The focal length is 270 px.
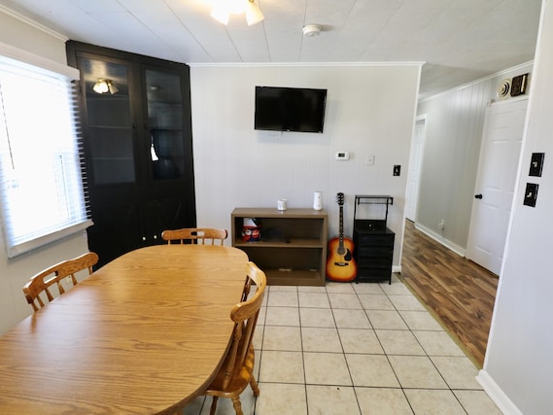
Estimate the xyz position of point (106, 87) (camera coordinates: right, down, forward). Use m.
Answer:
(-1.61, -1.13, 2.54)

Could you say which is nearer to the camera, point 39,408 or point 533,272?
point 39,408

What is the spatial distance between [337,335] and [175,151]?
245 cm

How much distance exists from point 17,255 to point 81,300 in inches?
45.7

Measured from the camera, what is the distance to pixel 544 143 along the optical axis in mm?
1378

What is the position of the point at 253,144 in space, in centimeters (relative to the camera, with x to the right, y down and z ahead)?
(-27, -71, 308)

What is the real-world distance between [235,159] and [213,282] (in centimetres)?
194

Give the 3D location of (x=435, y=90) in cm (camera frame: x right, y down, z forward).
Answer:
(242, -177, 420)

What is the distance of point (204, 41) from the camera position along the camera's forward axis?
2330 millimetres

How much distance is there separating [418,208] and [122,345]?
5.43 metres

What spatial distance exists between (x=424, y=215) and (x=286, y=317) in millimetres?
3789

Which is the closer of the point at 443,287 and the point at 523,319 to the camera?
the point at 523,319

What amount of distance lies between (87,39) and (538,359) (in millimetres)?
3759

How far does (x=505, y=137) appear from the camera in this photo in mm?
3155

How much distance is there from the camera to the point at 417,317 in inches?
95.6

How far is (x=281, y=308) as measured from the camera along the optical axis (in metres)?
2.53

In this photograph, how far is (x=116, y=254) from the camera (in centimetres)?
277

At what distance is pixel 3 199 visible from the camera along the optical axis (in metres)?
1.81

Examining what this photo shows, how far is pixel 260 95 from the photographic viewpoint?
9.17 feet

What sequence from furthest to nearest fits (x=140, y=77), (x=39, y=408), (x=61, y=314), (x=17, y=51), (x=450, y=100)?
(x=450, y=100) > (x=140, y=77) > (x=17, y=51) > (x=61, y=314) > (x=39, y=408)

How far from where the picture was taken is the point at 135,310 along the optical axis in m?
1.16

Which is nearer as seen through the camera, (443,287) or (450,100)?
(443,287)

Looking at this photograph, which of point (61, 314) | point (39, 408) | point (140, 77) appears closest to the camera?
point (39, 408)
